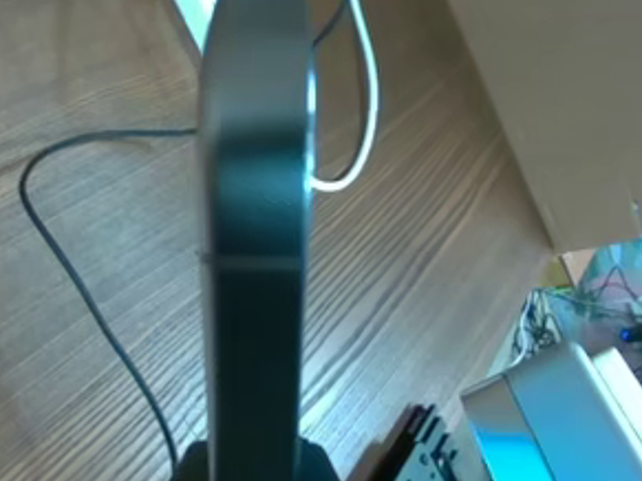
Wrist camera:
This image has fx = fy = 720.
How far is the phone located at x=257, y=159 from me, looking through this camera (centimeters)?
Around 5.4 centimeters.
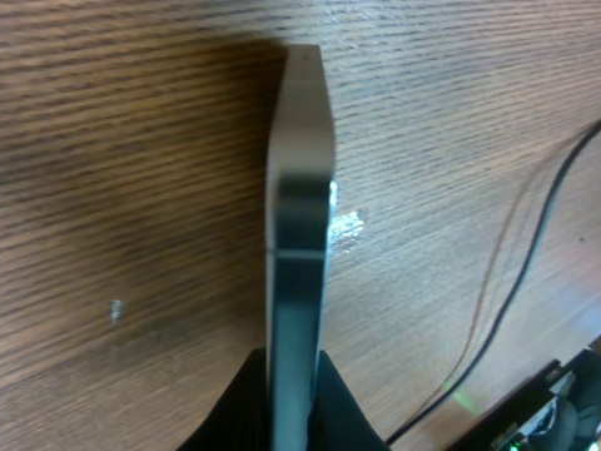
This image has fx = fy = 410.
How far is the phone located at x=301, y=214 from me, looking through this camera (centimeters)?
Around 5.4 centimeters.
